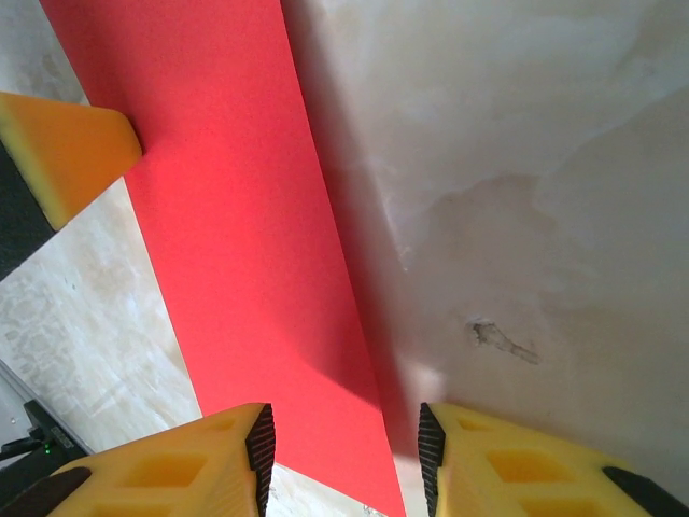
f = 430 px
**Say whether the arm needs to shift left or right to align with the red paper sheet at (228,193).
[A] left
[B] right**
[A] left

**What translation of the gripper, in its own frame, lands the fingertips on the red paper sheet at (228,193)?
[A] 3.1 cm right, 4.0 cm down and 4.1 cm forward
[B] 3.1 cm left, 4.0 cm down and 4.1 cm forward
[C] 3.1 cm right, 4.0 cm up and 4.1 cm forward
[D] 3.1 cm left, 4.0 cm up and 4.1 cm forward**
[D] 3.1 cm left, 4.0 cm up and 4.1 cm forward

